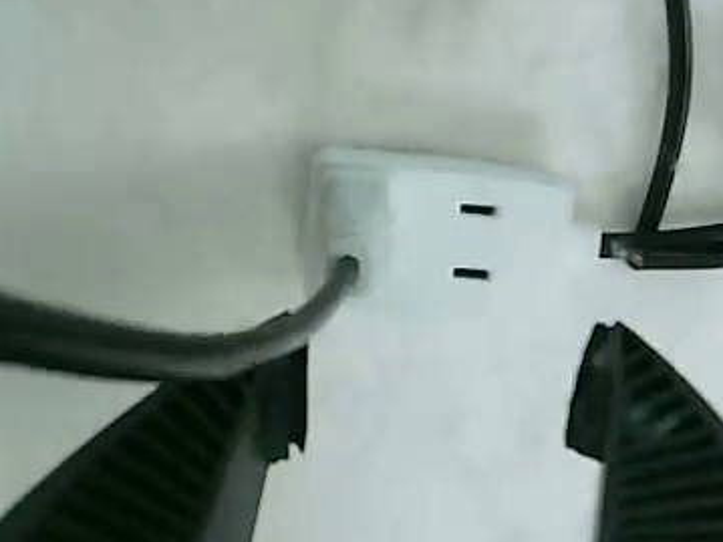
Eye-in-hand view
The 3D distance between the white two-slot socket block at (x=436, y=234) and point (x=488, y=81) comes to 0.03 m.
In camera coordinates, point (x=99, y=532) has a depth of 0.09 m.
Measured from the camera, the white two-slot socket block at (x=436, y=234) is 0.18 m away.
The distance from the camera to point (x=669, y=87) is 0.18 m.
